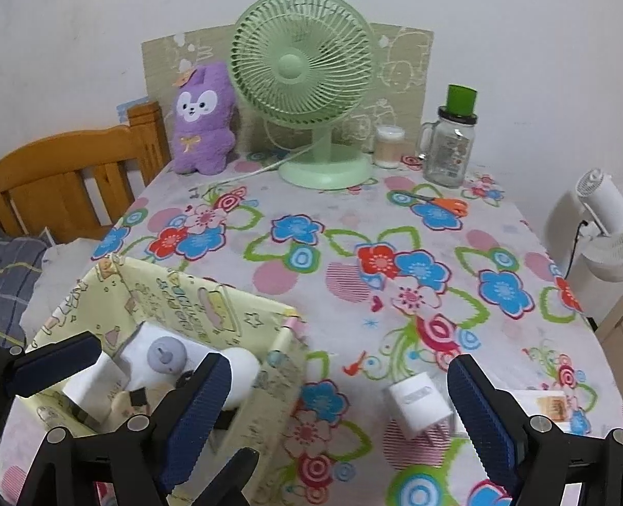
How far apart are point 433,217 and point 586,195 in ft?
1.428

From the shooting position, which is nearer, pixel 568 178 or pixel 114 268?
pixel 114 268

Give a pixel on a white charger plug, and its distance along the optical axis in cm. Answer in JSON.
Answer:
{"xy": [416, 407], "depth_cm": 21.7}

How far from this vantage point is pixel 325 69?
1.200 feet

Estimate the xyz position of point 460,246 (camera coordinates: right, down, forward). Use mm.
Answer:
(206, -11, 408)

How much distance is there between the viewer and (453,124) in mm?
471

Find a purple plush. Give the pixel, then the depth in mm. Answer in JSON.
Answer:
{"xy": [202, 122], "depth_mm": 533}

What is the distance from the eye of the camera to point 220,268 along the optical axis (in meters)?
0.381

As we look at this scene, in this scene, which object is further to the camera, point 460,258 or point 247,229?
point 247,229

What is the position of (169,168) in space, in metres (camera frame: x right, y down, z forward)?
(-0.312, -0.187, 0.627)

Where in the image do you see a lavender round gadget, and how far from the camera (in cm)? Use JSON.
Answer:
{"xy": [165, 356], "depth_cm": 26.2}

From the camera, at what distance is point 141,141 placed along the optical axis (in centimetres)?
60.6

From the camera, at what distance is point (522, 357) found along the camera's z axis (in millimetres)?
266

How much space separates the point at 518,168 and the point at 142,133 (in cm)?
87.3

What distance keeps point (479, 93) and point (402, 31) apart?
0.681ft

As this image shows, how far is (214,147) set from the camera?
55.8cm

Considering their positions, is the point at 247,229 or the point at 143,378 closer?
the point at 143,378

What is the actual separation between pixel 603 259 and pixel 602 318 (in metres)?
0.806

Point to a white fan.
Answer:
(619,225)

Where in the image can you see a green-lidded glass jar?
[449,147]

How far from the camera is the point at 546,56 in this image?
0.447 meters

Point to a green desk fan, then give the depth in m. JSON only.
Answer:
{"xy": [303, 65], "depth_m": 0.361}

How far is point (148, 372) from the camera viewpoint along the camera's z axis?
0.261 m
